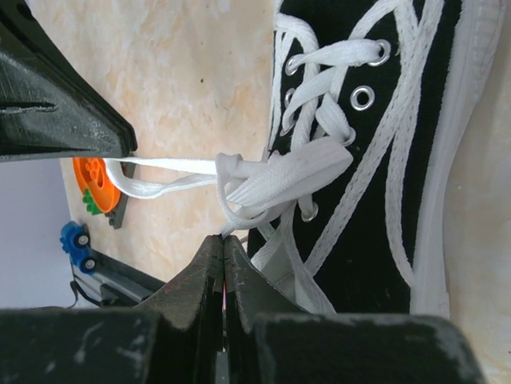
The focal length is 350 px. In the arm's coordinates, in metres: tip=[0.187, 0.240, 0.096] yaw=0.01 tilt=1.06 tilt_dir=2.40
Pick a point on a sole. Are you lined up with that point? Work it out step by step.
Sole: pixel (480, 23)
Going straight down, the gripper lands at: (340, 210)
Offset right in the image: about 0.067 m
Offset up in the image: about 0.083 m
Image right, in the arm's axes = (cos(yaw), sin(yaw)) = (cos(0.01), sin(0.01)) = (1.000, 0.010)
Image up, in the arm's axes = (-sin(yaw), cos(yaw)) = (-0.010, 1.000)
Move = offset right * image right + offset up * image up = 0.067 * (1.000, 0.010) + 0.083 * (-0.010, 1.000) = (0.066, 0.084) m
Goal = tip + move = (0.187, 0.240) + (0.066, 0.084) = (0.253, 0.324) m
Distance to move = sqrt(0.066^2 + 0.084^2) = 0.107 m
Lined up (within 0.02 m)? 0.107 >= 0.02, so no
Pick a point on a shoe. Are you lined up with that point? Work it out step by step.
Shoe: pixel (383, 60)
Going straight down, the gripper lands at: (340, 210)
Offset right in the image: about 0.049 m
Offset up in the image: about 0.072 m
Image right, in the arm's axes = (cos(yaw), sin(yaw)) = (cos(0.01), sin(0.01)) = (1.000, 0.010)
Image up, in the arm's axes = (-sin(yaw), cos(yaw)) = (-0.010, 1.000)
Move = offset right * image right + offset up * image up = 0.049 * (1.000, 0.010) + 0.072 * (-0.010, 1.000) = (0.048, 0.072) m
Goal = tip + move = (0.187, 0.240) + (0.048, 0.072) = (0.235, 0.312) m
Distance to move = sqrt(0.048^2 + 0.072^2) = 0.087 m
Lined up (within 0.02 m)? 0.087 >= 0.02, so no
